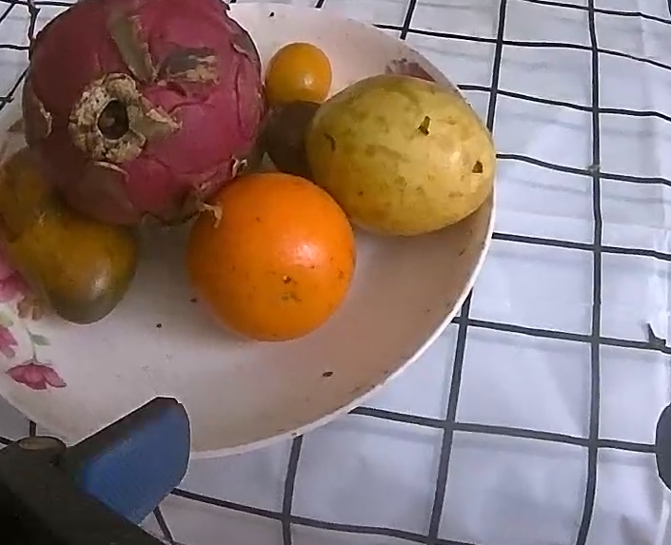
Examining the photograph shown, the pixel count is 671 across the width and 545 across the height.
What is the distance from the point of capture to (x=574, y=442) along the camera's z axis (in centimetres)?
21.7

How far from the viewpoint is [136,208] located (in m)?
0.205

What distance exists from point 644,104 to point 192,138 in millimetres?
214

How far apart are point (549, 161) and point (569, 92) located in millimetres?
47

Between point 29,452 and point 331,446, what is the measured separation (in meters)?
0.144

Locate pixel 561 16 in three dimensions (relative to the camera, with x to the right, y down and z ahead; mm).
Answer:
(114, -132, 338)

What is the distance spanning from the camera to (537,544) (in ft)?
0.660

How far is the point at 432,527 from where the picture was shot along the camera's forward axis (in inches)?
8.14

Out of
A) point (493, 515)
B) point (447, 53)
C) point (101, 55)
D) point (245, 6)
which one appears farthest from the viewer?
point (447, 53)

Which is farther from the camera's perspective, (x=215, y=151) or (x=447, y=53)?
(x=447, y=53)

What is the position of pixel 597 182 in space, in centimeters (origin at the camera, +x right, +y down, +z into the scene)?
(10.6, -3.7, 27.6)

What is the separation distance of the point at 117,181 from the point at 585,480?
0.168 metres

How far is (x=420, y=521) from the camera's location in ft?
0.681

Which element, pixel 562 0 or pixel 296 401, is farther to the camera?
pixel 562 0

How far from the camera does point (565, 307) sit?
0.802ft

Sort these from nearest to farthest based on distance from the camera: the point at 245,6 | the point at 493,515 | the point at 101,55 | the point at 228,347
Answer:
1. the point at 101,55
2. the point at 493,515
3. the point at 228,347
4. the point at 245,6

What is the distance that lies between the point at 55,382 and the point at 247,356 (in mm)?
66

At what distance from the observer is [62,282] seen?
0.742 feet

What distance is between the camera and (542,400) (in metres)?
0.225

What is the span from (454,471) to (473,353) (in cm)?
4.3

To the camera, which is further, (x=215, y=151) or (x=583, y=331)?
(x=583, y=331)

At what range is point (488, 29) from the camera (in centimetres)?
33.5

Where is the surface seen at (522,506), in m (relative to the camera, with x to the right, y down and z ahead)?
(0.056, 0.073, 0.207)
